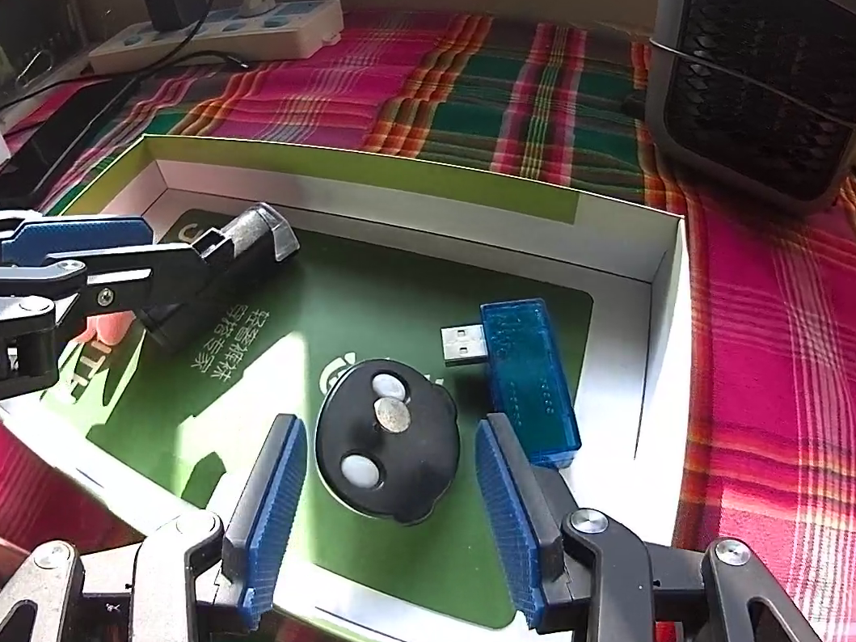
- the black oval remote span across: 1.6 inches.
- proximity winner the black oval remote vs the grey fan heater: The black oval remote.
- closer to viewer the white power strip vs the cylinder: The cylinder.
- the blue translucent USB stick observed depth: 5.3 inches.
